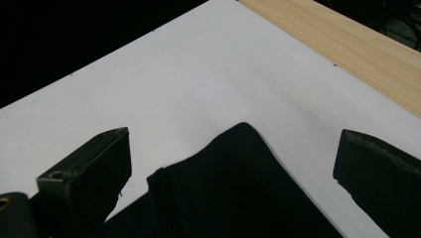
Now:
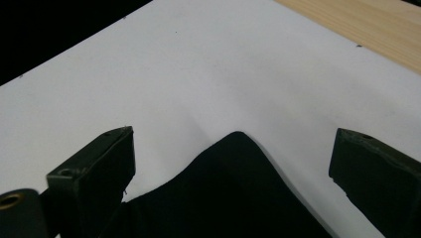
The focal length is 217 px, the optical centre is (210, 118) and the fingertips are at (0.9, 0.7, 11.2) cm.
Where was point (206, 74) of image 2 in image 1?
[220, 80]
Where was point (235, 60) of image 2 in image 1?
[243, 71]
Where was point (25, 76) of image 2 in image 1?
[74, 75]
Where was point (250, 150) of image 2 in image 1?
[255, 139]
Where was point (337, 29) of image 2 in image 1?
[322, 49]
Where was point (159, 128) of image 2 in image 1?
[182, 118]
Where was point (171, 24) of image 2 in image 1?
[192, 39]
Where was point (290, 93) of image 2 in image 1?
[284, 97]
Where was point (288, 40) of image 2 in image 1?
[283, 57]
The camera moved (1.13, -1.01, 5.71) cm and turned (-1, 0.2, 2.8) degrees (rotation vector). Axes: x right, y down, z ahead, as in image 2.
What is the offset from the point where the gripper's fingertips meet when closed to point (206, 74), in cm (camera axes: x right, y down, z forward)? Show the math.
Match in image 1: (220, 80)
Lens distortion: small
Corrected for the turn = (220, 80) rotated by (1, -0.2, -2.8) degrees = (217, 76)
Parallax in x = 217 - 206 = 11 px
Pixels from centre = 217 - 210 = 7 px
Depth = (focal length × move right - pixels from centre × move ahead) / parallax = (217 × 1.13 - 7 × 5.71) / 11 = (245.21 - 39.97) / 11 = 205.24 / 11 = 18.7 cm
Right of the camera = (x - centre x) × depth / focal length = (206 - 210) × 18.7 / 217 = -0.3 cm
Down from the camera = (y - centre y) × depth / focal length = (74 - 118) × 18.7 / 217 = -3.8 cm
From the fingertips = (right, down, depth) - fingertips = (-0.3, -3.8, 18.7) - (0.9, 0.7, 11.2) = (-1.2, -4.5, 7.5) cm
Between the fingers? no
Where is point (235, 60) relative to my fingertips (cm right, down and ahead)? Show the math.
Match in image 1: (243, 71)
Lens distortion: small
Corrected for the turn = (243, 71) rotated by (1, -0.2, -2.8) degrees = (240, 65)
Parallax in x = 240 - 235 = 5 px, too small to triangulate
Depth ≈ 18.0 cm
Right of the camera = (x - centre x) × depth / focal length = (235 - 210) × 18.0 / 217 = 2.1 cm
Down from the camera = (y - centre y) × depth / focal length = (60 - 118) × 18.0 / 217 = -4.8 cm
From the fingertips = (right, down, depth) - fingertips = (2.1, -4.8, 18.0) - (0.9, 0.7, 11.2) = (1.2, -5.5, 6.8) cm
Between the fingers? no
